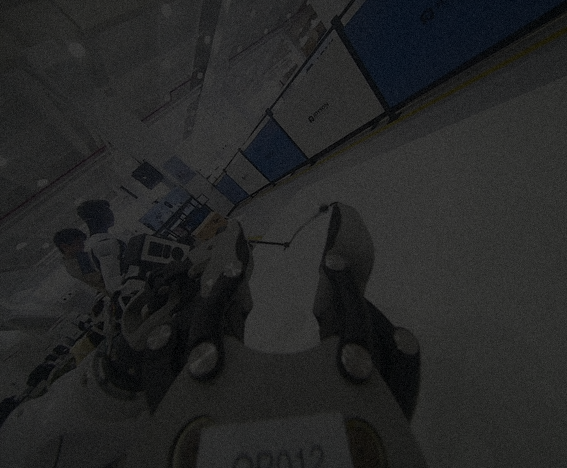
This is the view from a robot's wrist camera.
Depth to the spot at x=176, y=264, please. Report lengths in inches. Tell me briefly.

6in or so.

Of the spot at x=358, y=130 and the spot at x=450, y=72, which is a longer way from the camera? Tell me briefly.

That's the spot at x=358, y=130.

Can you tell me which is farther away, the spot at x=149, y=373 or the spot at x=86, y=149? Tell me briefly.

The spot at x=86, y=149 is further away.

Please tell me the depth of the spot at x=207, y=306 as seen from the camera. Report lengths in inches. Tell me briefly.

3in from the camera.

